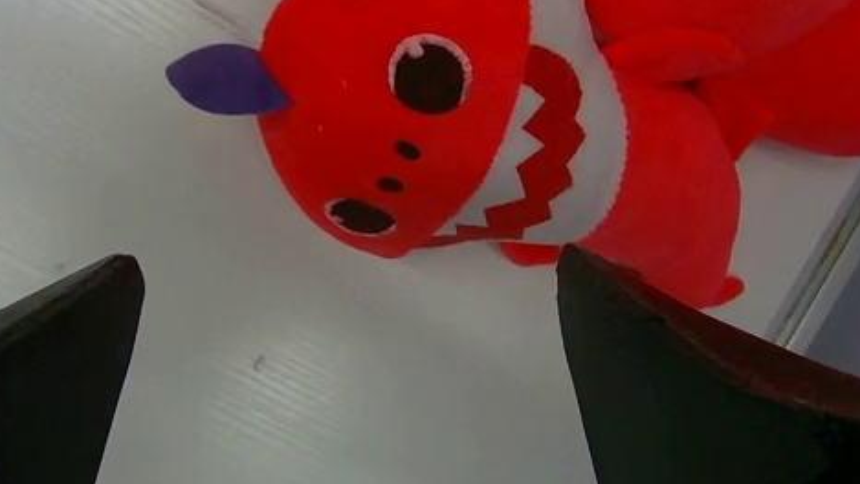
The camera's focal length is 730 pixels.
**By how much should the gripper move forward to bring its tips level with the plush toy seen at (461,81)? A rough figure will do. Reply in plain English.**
Close to 3in.

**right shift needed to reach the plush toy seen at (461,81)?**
yes

